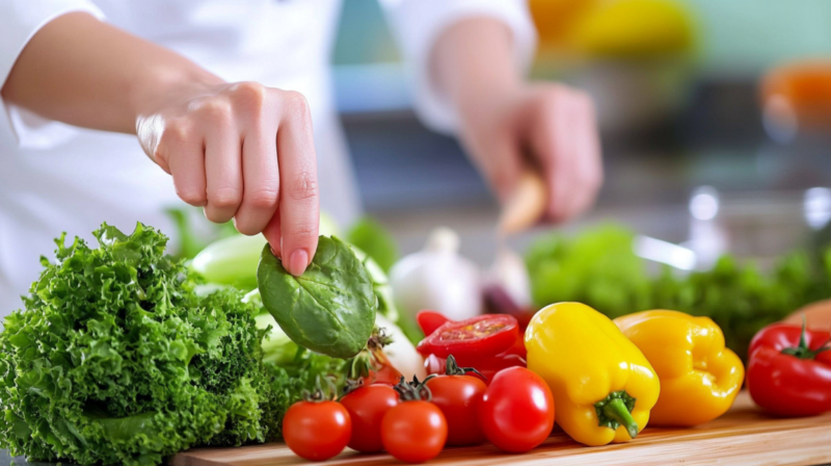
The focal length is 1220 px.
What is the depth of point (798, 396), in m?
0.78
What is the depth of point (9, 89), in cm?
81.2
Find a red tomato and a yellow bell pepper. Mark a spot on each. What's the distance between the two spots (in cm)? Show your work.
Red tomato: at (472, 337), depth ≈ 75.2 cm
Yellow bell pepper: at (591, 373), depth ≈ 70.0 cm
Difference across the image ≈ 6.8 cm
Depth difference = 75.2 − 70.0 = 5.2 cm
Straight-line distance = √(difference across the image² + depth difference²) = √(6.8² + 5.2²) = 8.6 cm
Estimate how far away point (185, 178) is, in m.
0.66
